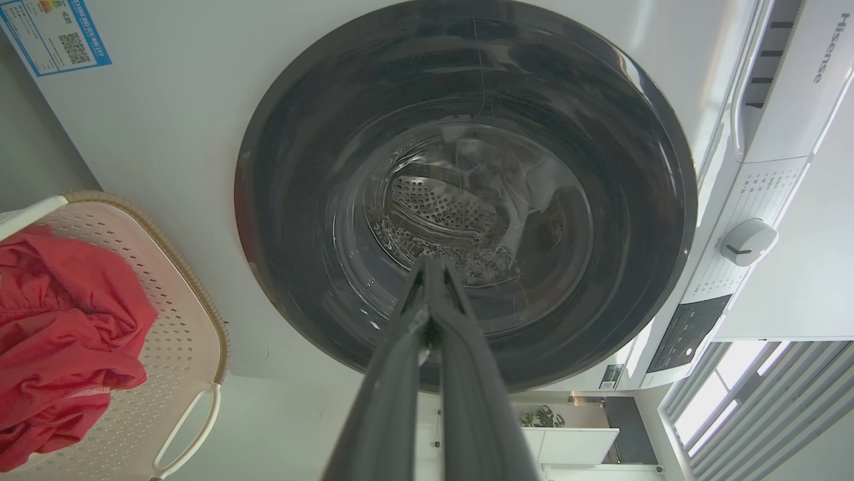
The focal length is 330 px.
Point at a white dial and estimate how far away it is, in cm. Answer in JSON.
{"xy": [746, 242], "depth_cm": 33.6}
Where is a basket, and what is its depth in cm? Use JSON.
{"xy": [193, 321], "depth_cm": 41.6}
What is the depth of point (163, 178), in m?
0.36
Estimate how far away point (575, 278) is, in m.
0.37
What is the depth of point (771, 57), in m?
0.24
